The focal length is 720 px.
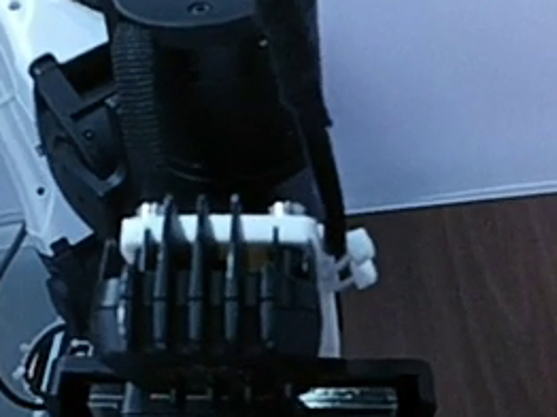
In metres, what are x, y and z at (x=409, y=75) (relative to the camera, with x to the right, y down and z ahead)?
(0.119, -0.122, 0.648)

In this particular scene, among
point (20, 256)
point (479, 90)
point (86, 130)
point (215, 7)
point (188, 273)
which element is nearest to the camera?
point (188, 273)

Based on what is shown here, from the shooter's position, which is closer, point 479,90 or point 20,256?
point 479,90

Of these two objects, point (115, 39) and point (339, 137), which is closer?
point (115, 39)

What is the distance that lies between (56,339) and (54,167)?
36.4 centimetres

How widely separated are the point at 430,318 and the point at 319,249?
0.461 metres

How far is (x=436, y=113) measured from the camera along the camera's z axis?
2.205 ft

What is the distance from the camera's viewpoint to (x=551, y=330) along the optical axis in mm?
539

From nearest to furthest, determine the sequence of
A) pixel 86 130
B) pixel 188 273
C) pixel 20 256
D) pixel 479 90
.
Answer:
pixel 188 273, pixel 86 130, pixel 479 90, pixel 20 256

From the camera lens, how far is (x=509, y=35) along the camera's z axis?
24.48 inches

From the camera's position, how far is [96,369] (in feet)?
0.567

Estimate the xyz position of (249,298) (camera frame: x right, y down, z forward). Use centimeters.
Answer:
(-0.5, 1.5, 12.3)

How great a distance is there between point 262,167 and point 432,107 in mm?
487

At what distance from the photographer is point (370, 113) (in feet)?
2.200

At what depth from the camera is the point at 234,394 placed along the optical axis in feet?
0.532

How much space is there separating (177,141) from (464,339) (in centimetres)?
40.7

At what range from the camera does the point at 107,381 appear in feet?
0.570

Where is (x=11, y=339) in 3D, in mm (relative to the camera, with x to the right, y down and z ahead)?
(-245, 116, 622)

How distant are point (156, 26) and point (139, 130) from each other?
35 millimetres

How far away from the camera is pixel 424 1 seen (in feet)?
1.979

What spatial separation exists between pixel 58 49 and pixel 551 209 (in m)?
0.510

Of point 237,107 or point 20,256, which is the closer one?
point 237,107

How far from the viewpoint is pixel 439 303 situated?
582 millimetres
